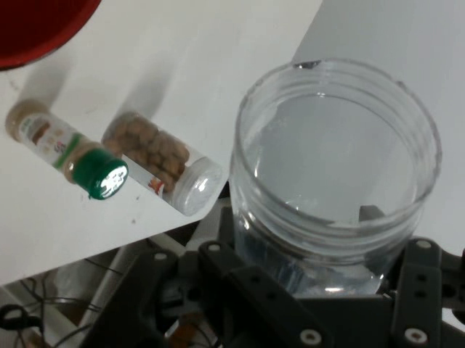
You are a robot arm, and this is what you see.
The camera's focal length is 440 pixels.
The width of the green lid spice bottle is 3.3 centimeters.
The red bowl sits 27.5 centimeters from the camera.
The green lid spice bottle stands 10.3 centimeters high.
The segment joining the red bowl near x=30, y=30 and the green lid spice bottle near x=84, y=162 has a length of 10.0 centimeters.
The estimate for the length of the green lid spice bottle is 10.8 centimeters.
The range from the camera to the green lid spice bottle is 33.2 centimeters.
